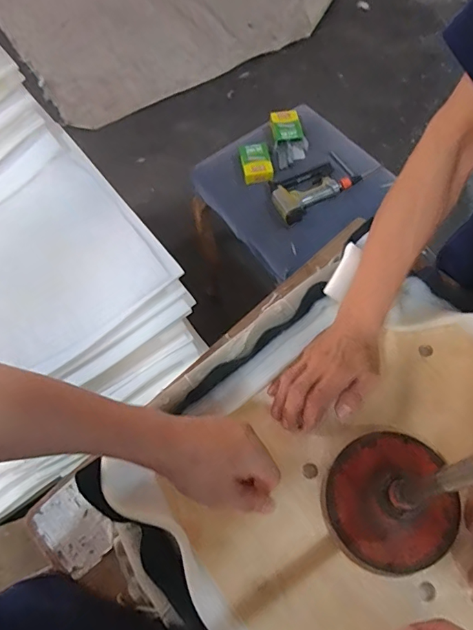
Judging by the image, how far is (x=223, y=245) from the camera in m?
1.951

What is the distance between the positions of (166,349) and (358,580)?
895mm

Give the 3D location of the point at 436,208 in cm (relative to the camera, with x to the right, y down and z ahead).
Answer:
(22.7, -12.2, 51.7)

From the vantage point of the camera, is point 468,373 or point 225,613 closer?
point 225,613

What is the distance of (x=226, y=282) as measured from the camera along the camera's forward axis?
200.7 cm

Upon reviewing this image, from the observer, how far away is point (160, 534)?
18.92 inches

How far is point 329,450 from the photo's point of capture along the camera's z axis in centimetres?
54.8

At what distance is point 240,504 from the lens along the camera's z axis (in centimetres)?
43.3

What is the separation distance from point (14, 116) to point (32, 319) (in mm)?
487

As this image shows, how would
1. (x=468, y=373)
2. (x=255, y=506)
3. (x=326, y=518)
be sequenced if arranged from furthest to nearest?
1. (x=468, y=373)
2. (x=326, y=518)
3. (x=255, y=506)

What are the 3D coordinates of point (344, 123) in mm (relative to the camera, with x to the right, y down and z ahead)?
(549, -970, 2325)

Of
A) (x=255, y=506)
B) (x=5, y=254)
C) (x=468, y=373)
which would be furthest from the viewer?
(x=5, y=254)

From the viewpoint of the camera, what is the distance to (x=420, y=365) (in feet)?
1.935

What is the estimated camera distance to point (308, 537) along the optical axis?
0.503 m

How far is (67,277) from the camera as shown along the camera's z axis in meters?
1.154

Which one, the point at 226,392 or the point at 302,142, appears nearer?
the point at 226,392

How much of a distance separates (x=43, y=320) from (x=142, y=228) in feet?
1.062

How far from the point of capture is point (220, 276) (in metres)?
1.998

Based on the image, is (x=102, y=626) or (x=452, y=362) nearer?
(x=102, y=626)

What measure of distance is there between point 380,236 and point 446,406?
0.734ft

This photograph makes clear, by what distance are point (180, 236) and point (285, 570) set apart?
5.919 ft

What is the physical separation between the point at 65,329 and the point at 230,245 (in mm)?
975

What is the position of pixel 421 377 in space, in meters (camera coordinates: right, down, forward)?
(0.238, 0.080, 0.584)
